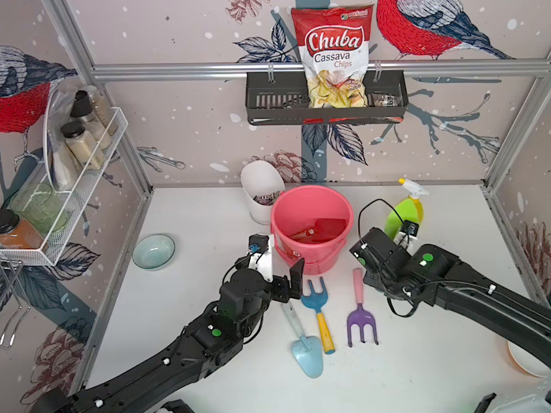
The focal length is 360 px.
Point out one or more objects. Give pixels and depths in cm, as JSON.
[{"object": "horizontal aluminium bar", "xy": [459, 69], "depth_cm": 98.4}, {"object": "Chuba cassava chips bag", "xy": [334, 44], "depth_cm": 81.8}, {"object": "orange sauce jar", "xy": [22, 235], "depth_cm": 62.3}]
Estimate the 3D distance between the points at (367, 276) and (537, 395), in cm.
31.7
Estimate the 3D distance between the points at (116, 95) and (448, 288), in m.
0.981
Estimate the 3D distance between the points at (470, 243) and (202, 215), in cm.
82.8
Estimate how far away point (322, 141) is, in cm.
117.4
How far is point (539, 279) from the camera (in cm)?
104.1
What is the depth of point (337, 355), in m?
0.865
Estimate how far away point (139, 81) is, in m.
0.979
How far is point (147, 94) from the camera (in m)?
1.032
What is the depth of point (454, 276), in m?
0.521
